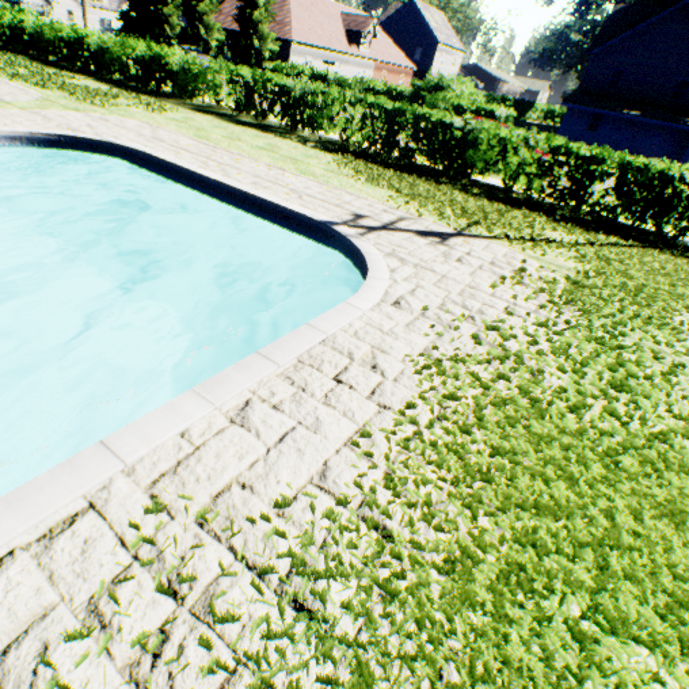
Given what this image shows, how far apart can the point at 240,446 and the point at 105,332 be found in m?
6.85

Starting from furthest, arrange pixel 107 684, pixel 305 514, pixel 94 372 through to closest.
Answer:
pixel 94 372 → pixel 305 514 → pixel 107 684

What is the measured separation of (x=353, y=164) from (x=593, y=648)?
1310 cm

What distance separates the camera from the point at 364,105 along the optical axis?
1451 centimetres

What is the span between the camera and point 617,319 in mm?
6857

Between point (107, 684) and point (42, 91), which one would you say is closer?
point (107, 684)

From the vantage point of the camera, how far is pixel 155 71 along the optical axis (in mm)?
18683

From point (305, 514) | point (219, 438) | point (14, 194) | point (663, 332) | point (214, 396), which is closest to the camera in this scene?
point (305, 514)

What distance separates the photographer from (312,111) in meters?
15.5

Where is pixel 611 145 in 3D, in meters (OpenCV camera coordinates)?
(24.30, -18.30, 40.94)

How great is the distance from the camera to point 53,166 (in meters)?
10.3

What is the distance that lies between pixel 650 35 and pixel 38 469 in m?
50.7

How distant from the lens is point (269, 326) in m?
10.0

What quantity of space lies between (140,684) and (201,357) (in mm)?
7134

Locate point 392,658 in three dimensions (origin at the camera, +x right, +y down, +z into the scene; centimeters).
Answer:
(24, 164, 235)

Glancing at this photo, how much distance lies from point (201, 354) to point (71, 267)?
4932 millimetres

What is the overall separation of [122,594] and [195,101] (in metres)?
21.5

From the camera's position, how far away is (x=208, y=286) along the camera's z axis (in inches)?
421

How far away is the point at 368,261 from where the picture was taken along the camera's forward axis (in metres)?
6.88

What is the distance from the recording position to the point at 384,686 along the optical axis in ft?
7.48

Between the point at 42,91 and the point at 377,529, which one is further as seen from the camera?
the point at 42,91

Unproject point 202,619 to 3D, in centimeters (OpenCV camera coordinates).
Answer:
(-76, 147, 233)
